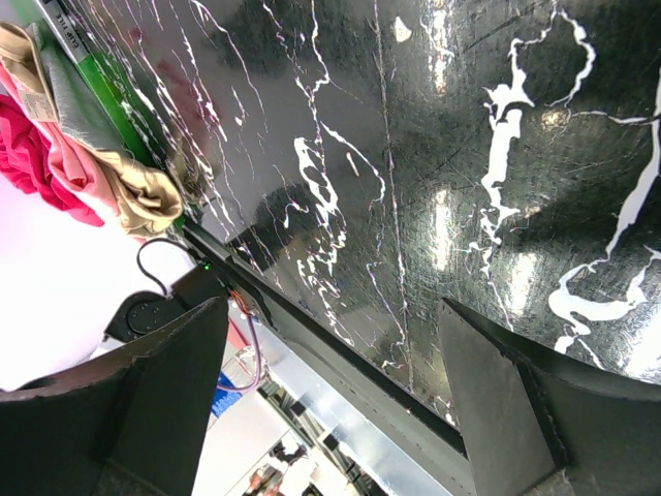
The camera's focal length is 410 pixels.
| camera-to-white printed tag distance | 398 mm |
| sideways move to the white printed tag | 293 mm left |
